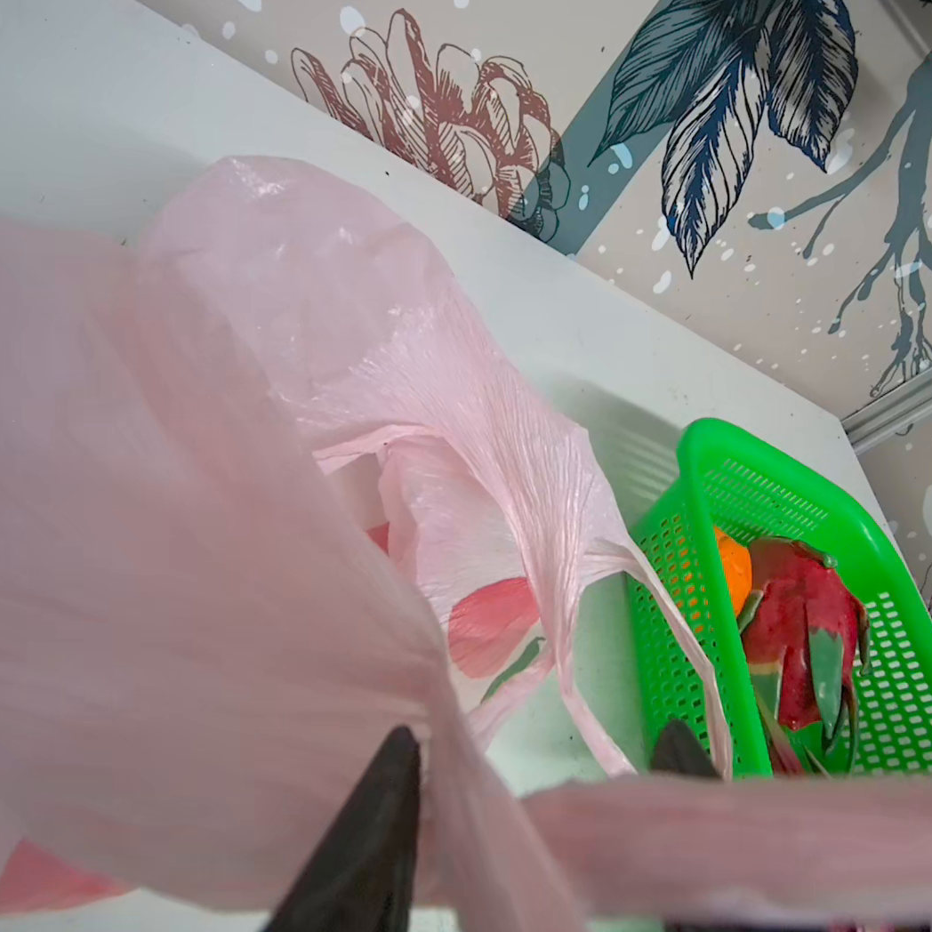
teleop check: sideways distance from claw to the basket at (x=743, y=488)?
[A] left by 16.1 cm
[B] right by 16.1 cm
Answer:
[B] right by 16.1 cm
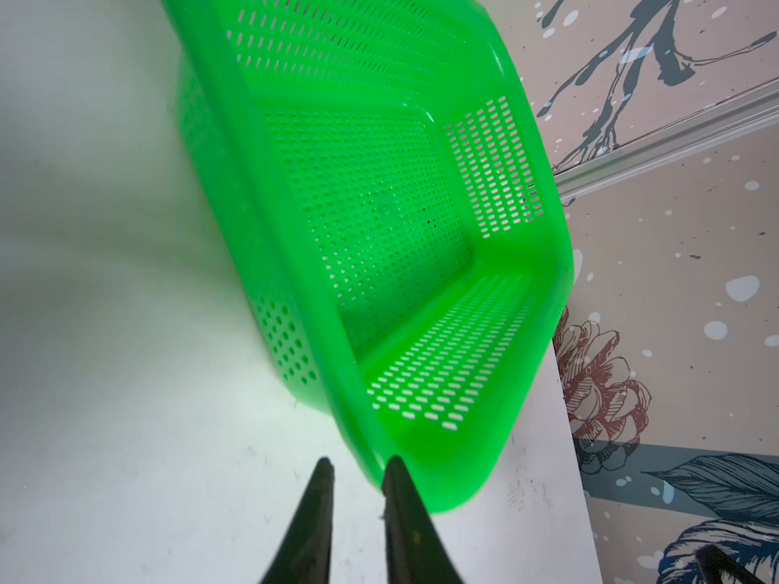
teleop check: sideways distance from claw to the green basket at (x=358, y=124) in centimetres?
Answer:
right by 0.4 cm
